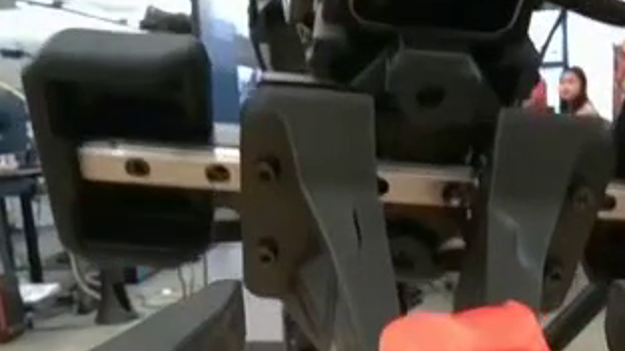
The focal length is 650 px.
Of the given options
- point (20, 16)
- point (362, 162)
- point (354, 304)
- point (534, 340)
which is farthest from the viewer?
point (20, 16)

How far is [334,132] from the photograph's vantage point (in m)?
0.142

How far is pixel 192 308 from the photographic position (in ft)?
0.316

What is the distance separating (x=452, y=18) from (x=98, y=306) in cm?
451.9

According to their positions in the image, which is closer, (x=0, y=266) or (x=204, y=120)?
(x=204, y=120)

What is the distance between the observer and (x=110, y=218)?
0.181 metres

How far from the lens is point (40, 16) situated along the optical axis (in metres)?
5.404

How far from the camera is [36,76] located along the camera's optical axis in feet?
0.496

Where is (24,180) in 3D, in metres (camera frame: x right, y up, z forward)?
(-1.925, -0.040, 4.550)

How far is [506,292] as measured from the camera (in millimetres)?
122

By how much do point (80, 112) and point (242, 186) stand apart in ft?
0.147

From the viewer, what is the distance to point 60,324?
4.324 metres

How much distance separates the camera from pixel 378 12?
167 millimetres

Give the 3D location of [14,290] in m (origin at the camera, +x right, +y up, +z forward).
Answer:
(-1.832, -0.717, 4.148)

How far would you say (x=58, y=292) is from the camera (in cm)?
459.9

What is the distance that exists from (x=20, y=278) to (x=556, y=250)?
201.14 inches

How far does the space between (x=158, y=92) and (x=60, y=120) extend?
2.4 cm

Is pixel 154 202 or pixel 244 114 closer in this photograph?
pixel 244 114

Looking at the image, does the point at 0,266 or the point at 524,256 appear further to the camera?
the point at 0,266

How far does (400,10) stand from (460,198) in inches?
1.99

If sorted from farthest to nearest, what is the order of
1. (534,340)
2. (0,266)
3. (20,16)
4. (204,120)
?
(20,16), (0,266), (204,120), (534,340)

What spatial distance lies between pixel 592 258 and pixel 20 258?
522.8cm

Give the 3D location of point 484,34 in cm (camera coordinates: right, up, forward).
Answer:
(4.6, 3.7, 17.1)
